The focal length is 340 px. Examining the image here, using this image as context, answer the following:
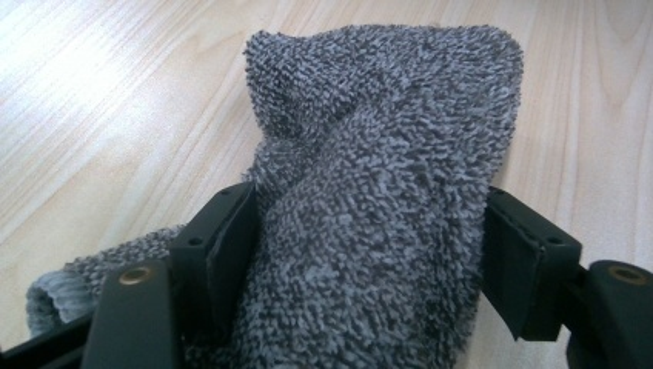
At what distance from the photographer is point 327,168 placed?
82 mm

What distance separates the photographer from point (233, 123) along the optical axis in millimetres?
143

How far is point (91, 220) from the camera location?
12.6 centimetres

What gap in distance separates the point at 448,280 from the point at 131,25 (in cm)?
19.7

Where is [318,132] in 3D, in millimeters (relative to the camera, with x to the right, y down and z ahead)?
(-2, -15, 96)

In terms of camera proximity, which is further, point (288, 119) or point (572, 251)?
point (288, 119)

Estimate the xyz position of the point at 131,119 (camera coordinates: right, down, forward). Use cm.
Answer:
(-8.6, -2.9, 14.7)

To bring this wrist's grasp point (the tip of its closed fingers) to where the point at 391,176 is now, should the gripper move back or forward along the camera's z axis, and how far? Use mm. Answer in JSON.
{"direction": "back", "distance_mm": 40}

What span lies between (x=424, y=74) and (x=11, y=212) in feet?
0.522

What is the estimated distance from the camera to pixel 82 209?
128mm

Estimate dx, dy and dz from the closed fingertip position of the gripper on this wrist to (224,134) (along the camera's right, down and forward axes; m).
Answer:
(-0.053, -0.029, 0.027)

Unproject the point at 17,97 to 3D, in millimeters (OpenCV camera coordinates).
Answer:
(-146, -41, 156)

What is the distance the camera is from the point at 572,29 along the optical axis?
6.26 inches

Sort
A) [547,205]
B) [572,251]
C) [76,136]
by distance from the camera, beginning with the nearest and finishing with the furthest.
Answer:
[572,251], [547,205], [76,136]

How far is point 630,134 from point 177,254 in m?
0.168

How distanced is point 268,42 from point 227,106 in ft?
0.179

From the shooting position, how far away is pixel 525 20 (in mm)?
163

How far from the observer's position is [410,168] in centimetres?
7.4

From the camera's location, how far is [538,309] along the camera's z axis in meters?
0.067

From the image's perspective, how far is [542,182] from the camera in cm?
12.4

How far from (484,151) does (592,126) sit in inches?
3.61

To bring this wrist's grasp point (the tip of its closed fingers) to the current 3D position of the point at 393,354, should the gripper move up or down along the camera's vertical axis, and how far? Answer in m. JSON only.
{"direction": "down", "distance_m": 0.024}

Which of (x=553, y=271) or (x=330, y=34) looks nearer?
(x=553, y=271)

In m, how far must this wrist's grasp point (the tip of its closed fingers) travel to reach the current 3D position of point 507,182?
0.060

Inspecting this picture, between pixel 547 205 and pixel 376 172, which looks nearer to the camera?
pixel 376 172

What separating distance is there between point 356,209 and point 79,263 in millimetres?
68

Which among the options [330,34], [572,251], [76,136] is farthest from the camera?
[76,136]
